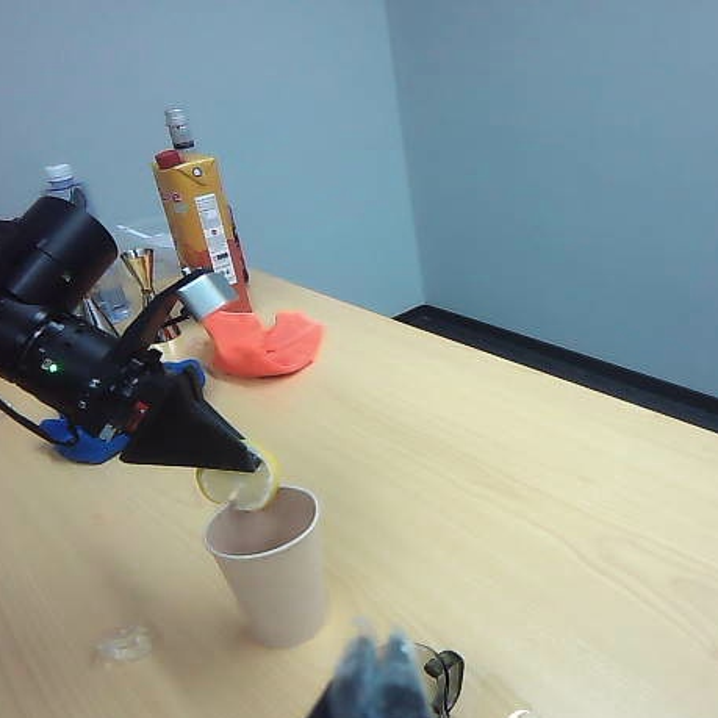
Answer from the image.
If a torch held at the camera lights two identical objects, which ends up lit more strongly, the cup or the bottle seen at (107, 296)?
a. the cup
b. the bottle
a.
The gripper is over the cup and must go to the bottle seen at (107, 296). Which way across the image should it move, right or left?
a. left
b. right
a.
If you packed items into a bag while scanning the picture left to right, would the bottle seen at (107, 296) go in after the cup?
a. no
b. yes
a.
After rotating the image 180 degrees, would the cup be shown lower than the bottle seen at (107, 296)?
a. yes
b. no
b.
If the bottle seen at (107, 296) and the cup swapped places, would the bottle seen at (107, 296) look smaller to the camera afterward?
a. yes
b. no
b.
